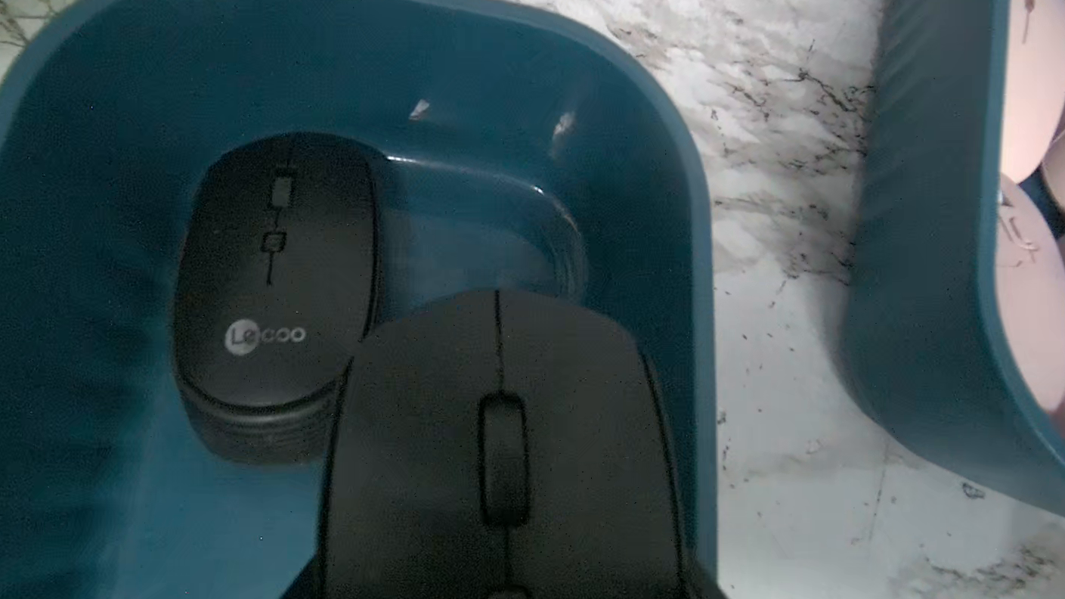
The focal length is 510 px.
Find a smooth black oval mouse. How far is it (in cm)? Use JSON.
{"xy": [274, 308], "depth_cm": 13.3}
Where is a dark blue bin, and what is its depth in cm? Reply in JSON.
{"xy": [53, 564], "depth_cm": 12.7}
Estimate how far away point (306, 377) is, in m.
0.13
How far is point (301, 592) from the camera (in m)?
0.08
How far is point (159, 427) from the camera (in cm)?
15.2
